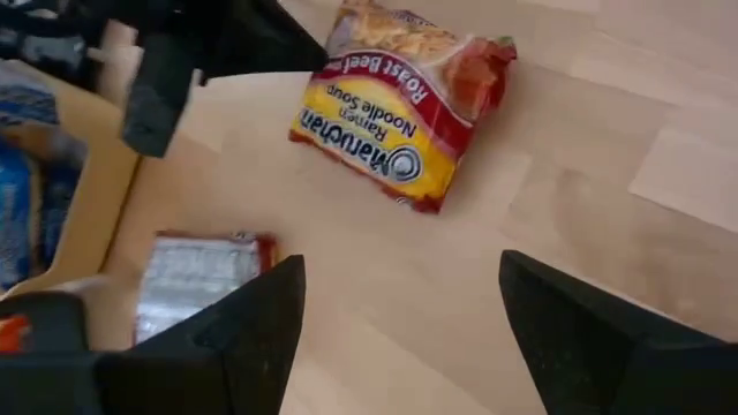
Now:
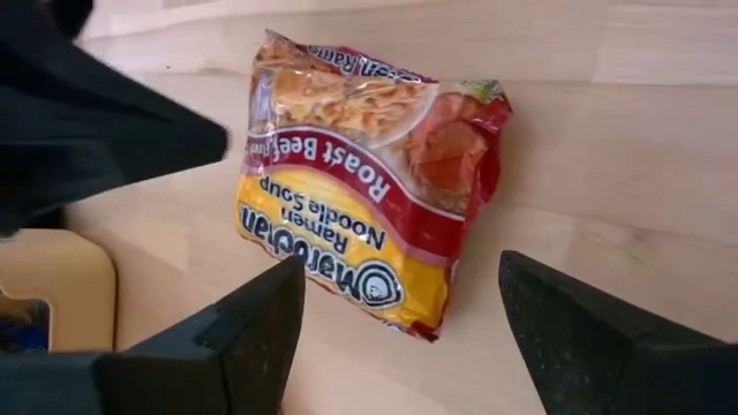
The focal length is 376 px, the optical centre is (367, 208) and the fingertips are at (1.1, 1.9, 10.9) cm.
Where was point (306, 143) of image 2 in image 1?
[372, 60]
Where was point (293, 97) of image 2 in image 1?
[370, 29]
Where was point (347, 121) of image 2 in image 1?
[407, 47]
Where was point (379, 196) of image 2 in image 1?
[418, 100]
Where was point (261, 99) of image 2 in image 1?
[342, 30]
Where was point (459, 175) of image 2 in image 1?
[475, 96]
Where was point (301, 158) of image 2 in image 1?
[366, 71]
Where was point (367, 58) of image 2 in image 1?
[422, 19]
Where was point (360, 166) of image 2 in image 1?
[409, 78]
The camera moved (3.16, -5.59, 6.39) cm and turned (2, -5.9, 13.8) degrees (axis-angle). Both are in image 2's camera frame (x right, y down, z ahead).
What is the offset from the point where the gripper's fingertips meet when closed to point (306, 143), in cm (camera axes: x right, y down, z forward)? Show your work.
Match in image 1: (372, 60)
Lens distortion: small
With the camera's turn undone = (372, 60) rotated by (-2, 5.9, -13.8) degrees = (377, 73)
Disparity in x = 377 - 306 = 71 px
Pixels from centre = 377 - 367 = 10 px
Depth = (focal length × move right - pixels from centre × move ahead) / disparity = (376 × 3.16 - 10 × 6.39) / 71 = (1188.16 - 63.9) / 71 = 1124.26 / 71 = 15.8 cm
Right of the camera = (x - centre x) × depth / focal length = (306 - 367) × 15.8 / 376 = -2.6 cm
Down from the camera = (y - centre y) × depth / focal length = (143 - 208) × 15.8 / 376 = -2.7 cm
From the fingertips = (right, down, depth) - fingertips = (-2.6, -2.7, 15.8) - (1.1, 1.9, 10.9) = (-3.7, -4.6, 4.9) cm
Between the fingers? no
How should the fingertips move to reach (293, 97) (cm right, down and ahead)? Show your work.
Match in image 1: (370, 29)
Lens distortion: small
With the camera's turn undone = (370, 29) rotated by (-2, 5.9, -13.8) degrees = (367, 44)
Disparity in x = 367 - 293 = 74 px
Pixels from centre = 367 - 367 = 0 px
Depth = (focal length × move right - pixels from centre × move ahead) / disparity = (376 × 3.16 - 0 × 6.39) / 74 = (1188.16 - 0) / 74 = 1188.16 / 74 = 16.1 cm
Right of the camera = (x - centre x) × depth / focal length = (293 - 367) × 16.1 / 376 = -3.2 cm
Down from the camera = (y - centre y) × depth / focal length = (97 - 208) × 16.1 / 376 = -4.8 cm
From the fingertips = (right, down, depth) - fingertips = (-3.2, -4.8, 16.1) - (1.1, 1.9, 10.9) = (-4.3, -6.7, 5.2) cm
Between the fingers? no
